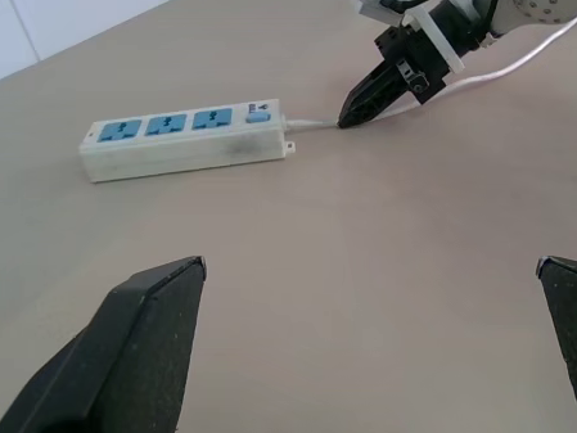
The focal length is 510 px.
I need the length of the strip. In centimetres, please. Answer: about 17.2cm
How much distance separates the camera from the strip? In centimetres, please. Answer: about 42.9cm
